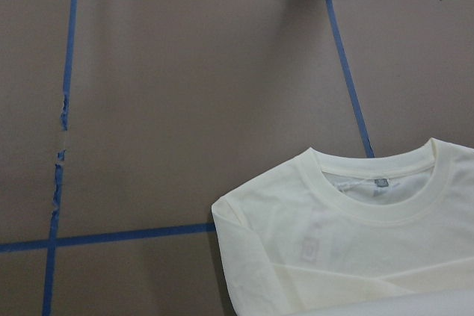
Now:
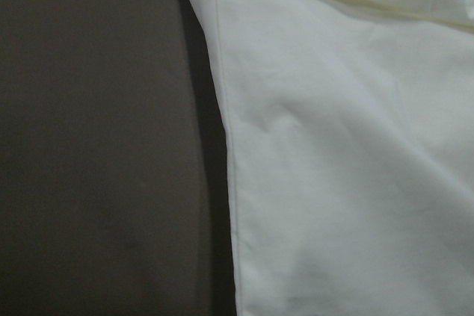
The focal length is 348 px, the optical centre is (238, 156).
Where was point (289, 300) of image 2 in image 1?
out of view
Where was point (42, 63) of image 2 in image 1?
[138, 286]
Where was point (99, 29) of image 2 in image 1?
[166, 266]
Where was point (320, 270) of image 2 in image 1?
out of view
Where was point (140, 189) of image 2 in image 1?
out of view
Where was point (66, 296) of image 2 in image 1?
out of view
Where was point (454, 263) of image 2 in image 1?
out of view
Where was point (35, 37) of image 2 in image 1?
[136, 270]
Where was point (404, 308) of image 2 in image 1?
out of view
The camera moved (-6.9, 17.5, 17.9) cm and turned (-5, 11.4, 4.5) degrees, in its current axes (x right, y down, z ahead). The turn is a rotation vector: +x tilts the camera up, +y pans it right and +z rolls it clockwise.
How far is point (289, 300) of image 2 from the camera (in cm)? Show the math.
Match in image 1: out of view, so can't triangulate
Depth ≈ 17.5 cm
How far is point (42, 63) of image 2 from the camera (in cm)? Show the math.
Match in image 1: (138, 286)
Lens distortion: small
With the camera's turn undone = (138, 286) rotated by (5, -11.4, -4.5) degrees = (72, 271)
Parallax in y = 271 - 63 = 208 px
Pixels from centre = 271 - 156 = 115 px
Depth = (focal length · move down - pixels from centre · move ahead) / parallax = (348 · 17.5 - 115 · 17.9) / 208 = (6090 - 2058.5) / 208 = 4031.5 / 208 = 19.4 cm
